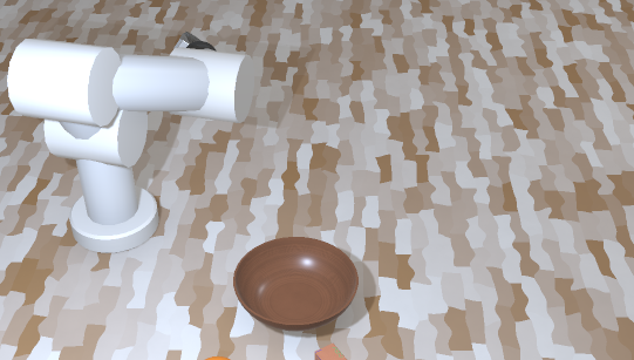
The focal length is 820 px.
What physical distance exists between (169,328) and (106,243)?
191mm

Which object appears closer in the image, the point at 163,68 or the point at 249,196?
the point at 163,68

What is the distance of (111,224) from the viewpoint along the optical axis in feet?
4.061

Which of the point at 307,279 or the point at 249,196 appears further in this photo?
the point at 249,196

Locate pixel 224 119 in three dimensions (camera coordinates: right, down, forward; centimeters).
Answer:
(-14.1, -9.3, 124.1)

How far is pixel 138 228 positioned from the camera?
1.235m

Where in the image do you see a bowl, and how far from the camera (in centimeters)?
[295,283], 118.7 centimeters

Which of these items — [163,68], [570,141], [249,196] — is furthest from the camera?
[570,141]

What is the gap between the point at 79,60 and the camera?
1018 millimetres

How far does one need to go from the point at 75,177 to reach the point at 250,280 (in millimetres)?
420

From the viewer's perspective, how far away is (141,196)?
1.295m

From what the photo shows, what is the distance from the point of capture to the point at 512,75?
1667 millimetres

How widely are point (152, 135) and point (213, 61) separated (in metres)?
0.330

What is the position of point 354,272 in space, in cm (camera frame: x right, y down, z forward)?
(5.2, 12.9, 114.5)

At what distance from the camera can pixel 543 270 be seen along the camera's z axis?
1221 mm

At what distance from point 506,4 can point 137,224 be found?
1.097 m

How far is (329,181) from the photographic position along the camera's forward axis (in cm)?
138.8

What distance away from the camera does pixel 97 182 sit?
46.76 inches
